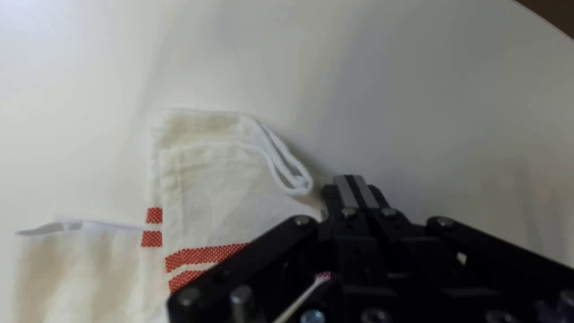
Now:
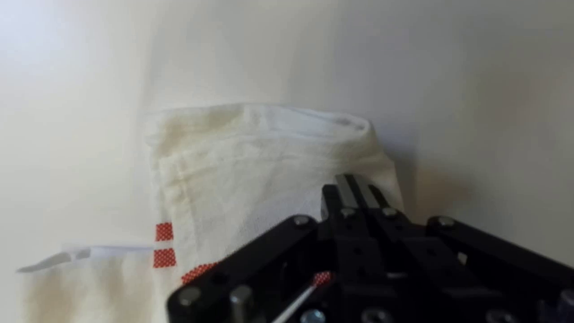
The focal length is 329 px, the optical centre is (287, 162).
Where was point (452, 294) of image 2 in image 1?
on the gripper
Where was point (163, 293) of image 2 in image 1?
[147, 270]
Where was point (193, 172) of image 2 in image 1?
[191, 167]
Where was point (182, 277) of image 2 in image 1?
[166, 258]
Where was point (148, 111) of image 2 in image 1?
[158, 107]
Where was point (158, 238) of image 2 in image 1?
[148, 221]
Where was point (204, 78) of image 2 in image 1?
[213, 86]
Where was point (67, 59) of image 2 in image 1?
[90, 49]
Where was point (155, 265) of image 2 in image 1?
[142, 244]
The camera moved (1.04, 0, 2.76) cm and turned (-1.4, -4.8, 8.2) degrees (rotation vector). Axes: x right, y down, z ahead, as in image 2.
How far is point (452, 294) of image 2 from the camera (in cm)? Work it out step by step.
Match in image 1: it moves with the camera, so can't triangulate
Depth ≈ 8.0 cm
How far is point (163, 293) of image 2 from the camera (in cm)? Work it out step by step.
Match in image 1: (147, 270)
Lens distortion: small
Without the rotation = (147, 270) rotated by (1.4, 4.8, -8.2) degrees = (195, 274)
Parallax in x = 195 − 163 = 32 px
Pixels from centre = 195 − 287 = -92 px
Depth = (focal length × move right − pixels from centre × move ahead) / parallax = (329 × 1.04 − (-92) × 2.76) / 32 = (342.16 − (-253.92)) / 32 = 596.08 / 32 = 18.6 cm
